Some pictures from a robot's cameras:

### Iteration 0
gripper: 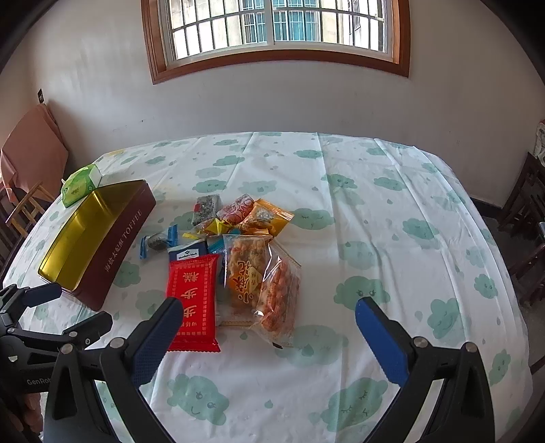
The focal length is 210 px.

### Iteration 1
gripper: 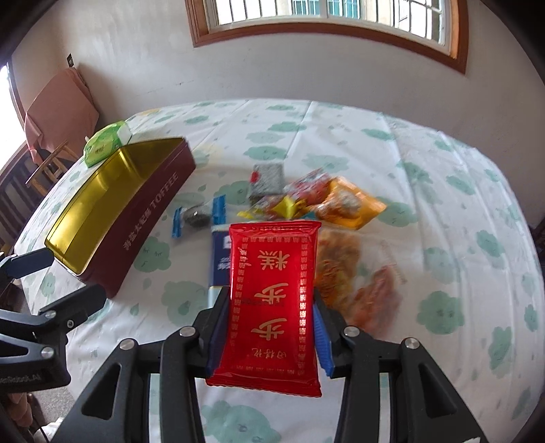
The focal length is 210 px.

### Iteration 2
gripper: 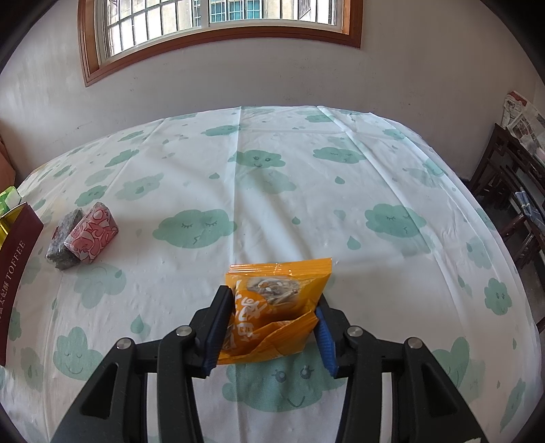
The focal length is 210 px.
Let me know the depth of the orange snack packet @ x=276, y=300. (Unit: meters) Approximately 0.095 meters.
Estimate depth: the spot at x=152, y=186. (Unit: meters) Approximately 0.208 meters.
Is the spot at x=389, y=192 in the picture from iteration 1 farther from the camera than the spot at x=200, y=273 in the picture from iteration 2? Yep.
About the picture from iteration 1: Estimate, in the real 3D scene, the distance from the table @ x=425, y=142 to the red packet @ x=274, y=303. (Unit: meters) Approximately 0.458 meters.
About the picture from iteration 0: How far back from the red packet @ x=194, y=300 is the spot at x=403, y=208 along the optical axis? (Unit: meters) Approximately 0.113 meters.
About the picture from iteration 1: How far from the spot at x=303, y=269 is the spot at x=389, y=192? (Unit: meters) Approximately 0.197 meters.
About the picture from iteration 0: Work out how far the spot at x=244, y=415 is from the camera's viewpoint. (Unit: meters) Approximately 0.135 meters.
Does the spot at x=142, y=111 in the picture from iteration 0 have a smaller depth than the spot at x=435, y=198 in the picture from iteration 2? Nope.
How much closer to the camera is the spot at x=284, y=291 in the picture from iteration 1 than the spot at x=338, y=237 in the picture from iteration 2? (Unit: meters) 0.052 meters.
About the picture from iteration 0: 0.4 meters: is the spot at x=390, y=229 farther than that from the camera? Nope.
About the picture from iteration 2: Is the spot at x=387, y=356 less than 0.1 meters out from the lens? Yep.
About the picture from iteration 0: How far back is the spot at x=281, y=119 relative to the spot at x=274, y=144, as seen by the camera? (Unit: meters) Approximately 0.598 meters.
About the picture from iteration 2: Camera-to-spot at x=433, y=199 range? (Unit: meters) Approximately 0.197 meters.
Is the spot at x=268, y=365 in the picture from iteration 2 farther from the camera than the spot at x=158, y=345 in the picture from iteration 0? Yep.
